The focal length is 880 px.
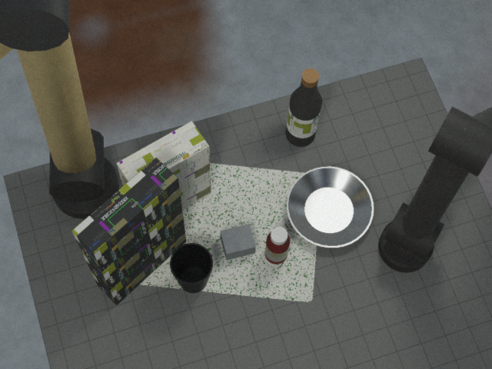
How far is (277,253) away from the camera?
1602 mm

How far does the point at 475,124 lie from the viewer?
1.304 metres

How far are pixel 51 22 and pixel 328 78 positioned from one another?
1.717 meters

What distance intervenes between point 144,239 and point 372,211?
461 mm

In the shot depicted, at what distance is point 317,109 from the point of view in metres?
1.631

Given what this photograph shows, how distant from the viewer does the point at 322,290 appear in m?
1.645

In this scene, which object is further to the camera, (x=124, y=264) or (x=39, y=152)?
(x=39, y=152)

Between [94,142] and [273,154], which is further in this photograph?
[273,154]

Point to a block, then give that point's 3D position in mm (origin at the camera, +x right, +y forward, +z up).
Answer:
[237,241], at (-15, 1639, -106)

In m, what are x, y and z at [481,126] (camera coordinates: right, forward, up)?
(0.348, 1.305, 0.086)

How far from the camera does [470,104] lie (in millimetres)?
2707

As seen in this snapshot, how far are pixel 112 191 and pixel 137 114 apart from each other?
1.021 meters

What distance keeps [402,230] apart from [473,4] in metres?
1.516

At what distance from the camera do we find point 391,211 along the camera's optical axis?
5.609 feet

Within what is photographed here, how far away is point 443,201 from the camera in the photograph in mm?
1437

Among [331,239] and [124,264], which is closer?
[124,264]

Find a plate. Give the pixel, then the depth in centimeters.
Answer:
(330, 207), 170.5 centimeters

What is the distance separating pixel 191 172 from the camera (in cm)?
157.1

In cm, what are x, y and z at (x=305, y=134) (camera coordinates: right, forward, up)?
(11.5, 170.6, 9.7)
